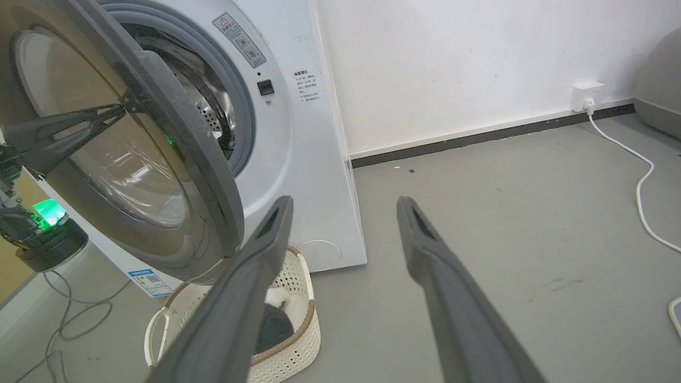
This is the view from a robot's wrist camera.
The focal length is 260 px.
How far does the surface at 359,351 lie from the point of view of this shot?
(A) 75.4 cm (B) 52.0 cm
(B) 52.0 cm
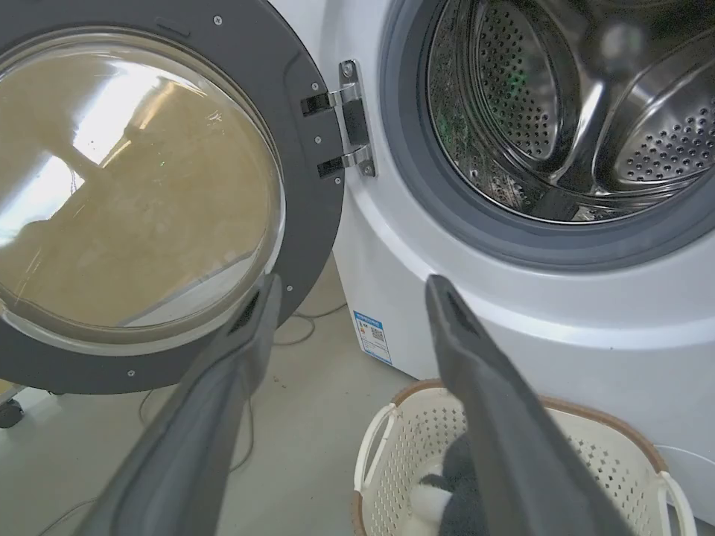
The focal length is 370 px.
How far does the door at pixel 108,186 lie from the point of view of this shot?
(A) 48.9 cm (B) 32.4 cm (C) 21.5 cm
(B) 32.4 cm
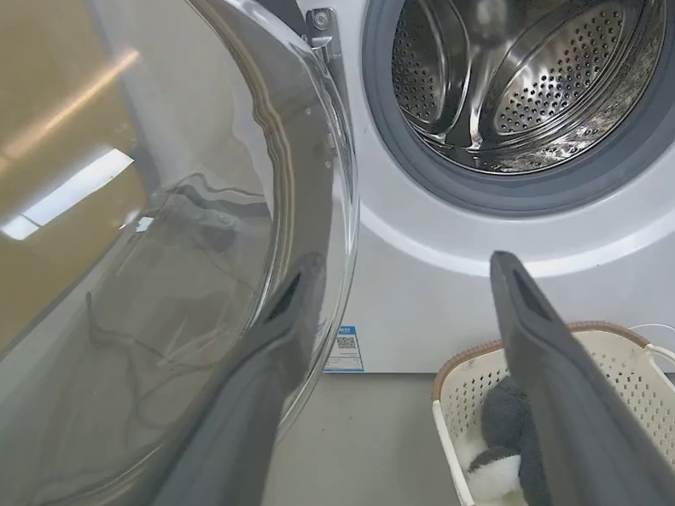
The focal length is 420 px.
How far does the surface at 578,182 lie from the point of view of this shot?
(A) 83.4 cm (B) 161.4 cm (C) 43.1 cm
(C) 43.1 cm
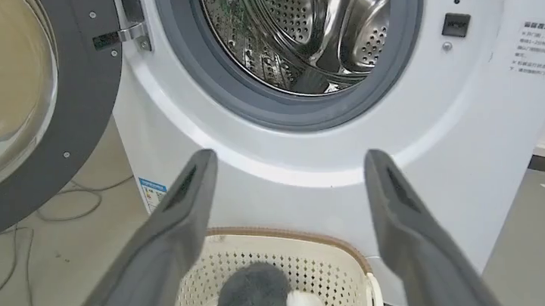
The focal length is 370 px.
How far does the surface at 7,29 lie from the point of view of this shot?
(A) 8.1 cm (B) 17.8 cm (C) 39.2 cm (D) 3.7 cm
(C) 39.2 cm
